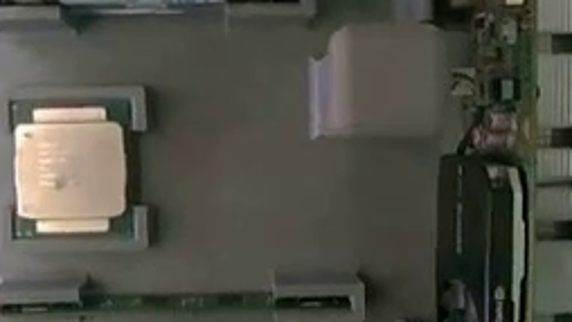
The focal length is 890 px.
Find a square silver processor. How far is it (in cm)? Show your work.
Pixel: (70, 163)
Endpoints: (70, 120), (70, 230)
Size in the image = 230 - 120 = 110 px
True size ≈ 4.4 cm
Distance from the camera = focal length * true size / size in the image = 890 * 4.4 / 110 = 35.6 cm
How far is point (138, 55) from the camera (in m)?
0.362
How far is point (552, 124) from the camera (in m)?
0.377
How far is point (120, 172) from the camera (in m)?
0.350
